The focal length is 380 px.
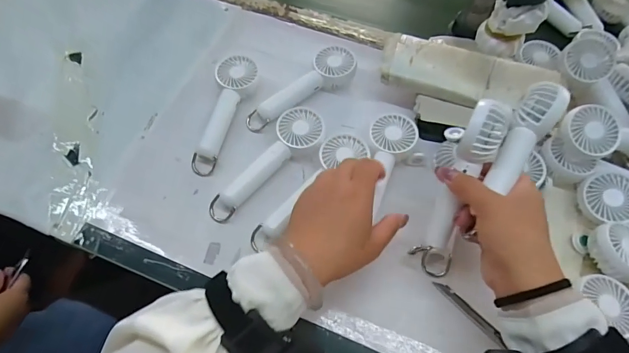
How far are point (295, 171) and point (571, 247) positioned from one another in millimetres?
307

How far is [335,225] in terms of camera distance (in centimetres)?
31.6

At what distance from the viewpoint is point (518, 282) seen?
283mm

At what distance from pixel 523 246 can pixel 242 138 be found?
322 mm

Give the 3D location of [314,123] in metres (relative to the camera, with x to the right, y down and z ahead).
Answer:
(0.000, -0.062, 0.447)

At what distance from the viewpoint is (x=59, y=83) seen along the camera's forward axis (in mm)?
515

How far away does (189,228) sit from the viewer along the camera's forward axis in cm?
41.2

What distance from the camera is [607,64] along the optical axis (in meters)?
0.45

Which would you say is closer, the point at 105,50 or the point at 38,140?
the point at 38,140

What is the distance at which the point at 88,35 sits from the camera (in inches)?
21.96

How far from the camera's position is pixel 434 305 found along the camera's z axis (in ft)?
1.24

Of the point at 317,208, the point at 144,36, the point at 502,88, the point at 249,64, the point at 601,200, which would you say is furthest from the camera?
the point at 144,36

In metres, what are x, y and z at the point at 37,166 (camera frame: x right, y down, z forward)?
(-0.325, -0.012, 0.446)

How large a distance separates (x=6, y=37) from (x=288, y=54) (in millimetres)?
416

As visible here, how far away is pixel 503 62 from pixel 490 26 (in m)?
0.09

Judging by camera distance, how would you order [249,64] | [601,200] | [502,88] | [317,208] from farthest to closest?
[249,64] > [502,88] > [601,200] > [317,208]

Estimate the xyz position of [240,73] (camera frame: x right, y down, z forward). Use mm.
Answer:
(-95, -132, 489)

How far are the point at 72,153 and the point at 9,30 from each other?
0.880 ft

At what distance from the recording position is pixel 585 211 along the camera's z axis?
0.40 meters

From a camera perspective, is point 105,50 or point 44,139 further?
point 105,50

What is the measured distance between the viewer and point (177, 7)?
585mm

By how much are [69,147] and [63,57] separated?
162 millimetres
